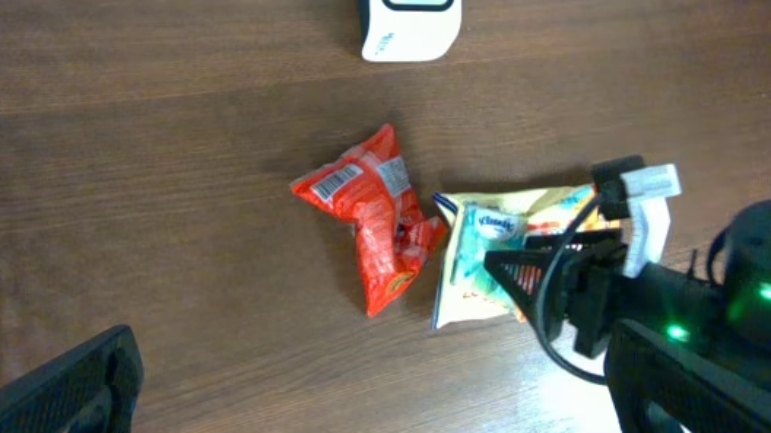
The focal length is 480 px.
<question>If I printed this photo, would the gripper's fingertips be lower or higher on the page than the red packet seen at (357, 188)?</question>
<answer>Lower</answer>
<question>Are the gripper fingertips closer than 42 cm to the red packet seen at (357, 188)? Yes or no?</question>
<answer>Yes</answer>
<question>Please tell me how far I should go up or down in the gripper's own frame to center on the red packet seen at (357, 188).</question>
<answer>11.1 cm down</answer>
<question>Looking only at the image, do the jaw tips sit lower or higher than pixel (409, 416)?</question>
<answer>Higher</answer>
